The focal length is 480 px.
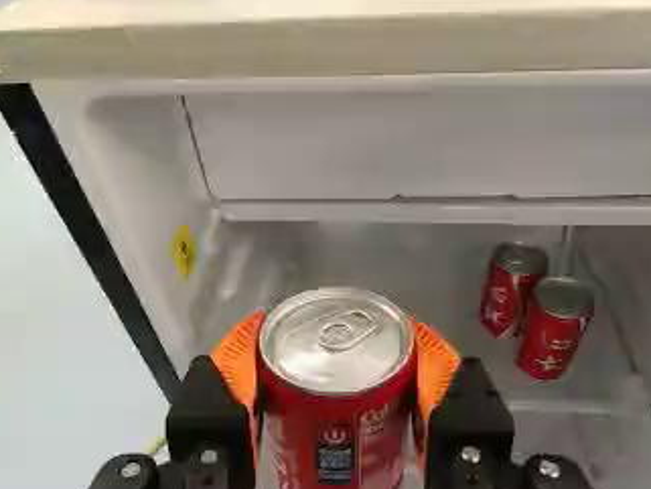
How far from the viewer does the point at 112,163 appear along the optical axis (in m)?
0.238

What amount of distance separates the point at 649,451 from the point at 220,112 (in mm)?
512

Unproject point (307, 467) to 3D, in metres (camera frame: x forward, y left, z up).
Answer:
(0.178, 0.007, -0.084)

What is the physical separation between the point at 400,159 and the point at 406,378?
0.546 ft

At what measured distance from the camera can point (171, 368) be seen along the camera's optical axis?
34.2 cm

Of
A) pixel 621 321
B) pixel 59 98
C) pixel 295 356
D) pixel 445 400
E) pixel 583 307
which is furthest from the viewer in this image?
pixel 621 321

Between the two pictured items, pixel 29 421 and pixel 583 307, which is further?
pixel 29 421

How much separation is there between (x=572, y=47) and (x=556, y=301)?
32.8 centimetres

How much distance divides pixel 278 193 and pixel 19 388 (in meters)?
0.998

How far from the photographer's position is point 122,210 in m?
0.251

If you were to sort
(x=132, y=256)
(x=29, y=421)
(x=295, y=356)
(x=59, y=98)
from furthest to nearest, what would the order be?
1. (x=29, y=421)
2. (x=132, y=256)
3. (x=59, y=98)
4. (x=295, y=356)

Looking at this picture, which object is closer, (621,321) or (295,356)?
(295,356)

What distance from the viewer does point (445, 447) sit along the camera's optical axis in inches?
5.04

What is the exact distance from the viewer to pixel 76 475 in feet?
2.879

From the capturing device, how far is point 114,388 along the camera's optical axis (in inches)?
39.98

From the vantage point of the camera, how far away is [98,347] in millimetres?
1102

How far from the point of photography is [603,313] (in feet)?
1.801

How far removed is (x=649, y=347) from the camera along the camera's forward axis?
462mm

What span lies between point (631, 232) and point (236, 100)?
1.424 ft

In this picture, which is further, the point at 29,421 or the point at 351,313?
the point at 29,421

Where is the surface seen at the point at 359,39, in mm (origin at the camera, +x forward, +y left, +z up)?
(178, -13, 74)

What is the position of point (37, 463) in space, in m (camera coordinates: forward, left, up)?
(0.901, 0.539, -0.412)

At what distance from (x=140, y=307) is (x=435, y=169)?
20.0 cm
